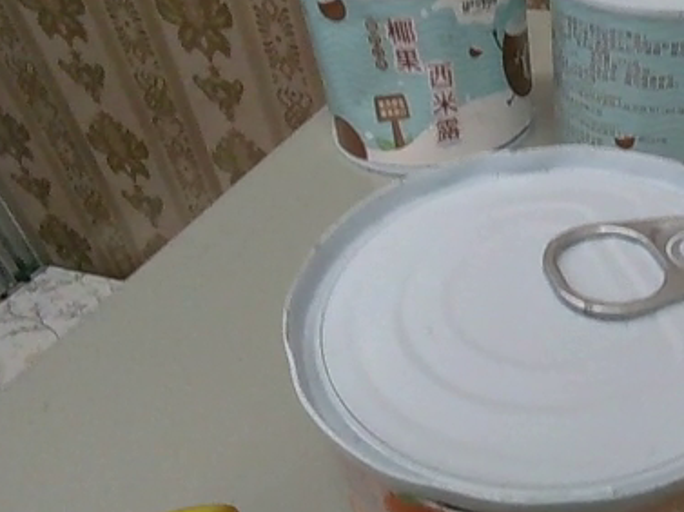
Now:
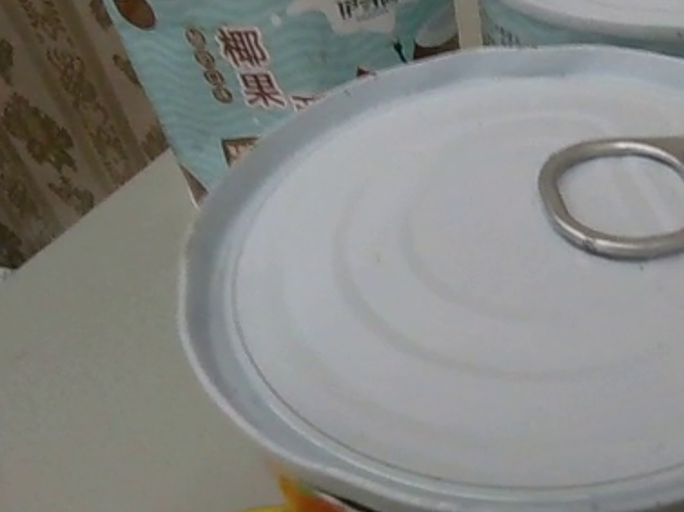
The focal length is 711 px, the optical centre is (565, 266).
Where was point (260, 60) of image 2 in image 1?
[410, 40]
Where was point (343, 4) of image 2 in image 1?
[465, 4]
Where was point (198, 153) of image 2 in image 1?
[356, 107]
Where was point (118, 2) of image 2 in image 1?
[321, 4]
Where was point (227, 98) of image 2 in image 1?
[384, 67]
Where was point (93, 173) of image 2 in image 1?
[163, 180]
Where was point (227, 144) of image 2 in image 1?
[378, 99]
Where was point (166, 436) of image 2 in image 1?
hidden
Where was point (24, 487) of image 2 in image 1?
[273, 301]
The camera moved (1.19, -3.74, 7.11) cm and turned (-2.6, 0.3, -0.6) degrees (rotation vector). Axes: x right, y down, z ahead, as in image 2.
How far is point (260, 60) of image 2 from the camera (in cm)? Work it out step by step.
In image 1: (410, 40)
Lens distortion: small
Without the rotation = (410, 40) rotated by (2.6, -0.3, 0.6) degrees = (406, 2)
Disparity in x = 406 - 260 = 146 px
Pixels from centre = 406 - 565 = -159 px
Depth = (focal length * move right - pixels from centre * move ahead) / disparity = (711 * 1.19 - (-159) * 7.11) / 146 = (846.09 - (-1130.49)) / 146 = 1976.58 / 146 = 13.5 cm
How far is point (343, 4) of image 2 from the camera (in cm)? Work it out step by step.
In image 1: (465, 4)
Lens distortion: small
Without the rotation = (465, 4) rotated by (2.6, -0.3, 0.6) degrees = (462, -35)
Disparity in x = 462 - 343 = 119 px
Pixels from centre = 462 - 565 = -103 px
Depth = (focal length * move right - pixels from centre * move ahead) / disparity = (711 * 1.19 - (-103) * 7.11) / 119 = (846.09 - (-732.33)) / 119 = 1578.42 / 119 = 13.3 cm
